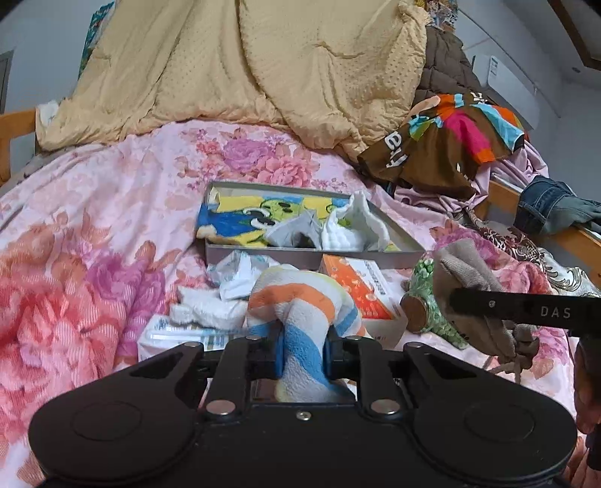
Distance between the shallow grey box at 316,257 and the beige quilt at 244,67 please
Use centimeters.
About 75.3 cm, straight-line.

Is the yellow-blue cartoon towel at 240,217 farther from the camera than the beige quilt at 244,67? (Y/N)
N

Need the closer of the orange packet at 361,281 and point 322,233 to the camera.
Pretty sure it's the orange packet at 361,281.

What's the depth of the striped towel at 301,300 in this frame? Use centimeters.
Estimated at 12.8 cm.

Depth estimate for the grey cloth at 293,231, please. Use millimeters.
The grey cloth at 293,231 sits about 410 mm away.

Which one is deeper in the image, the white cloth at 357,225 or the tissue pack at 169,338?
I'd go with the white cloth.

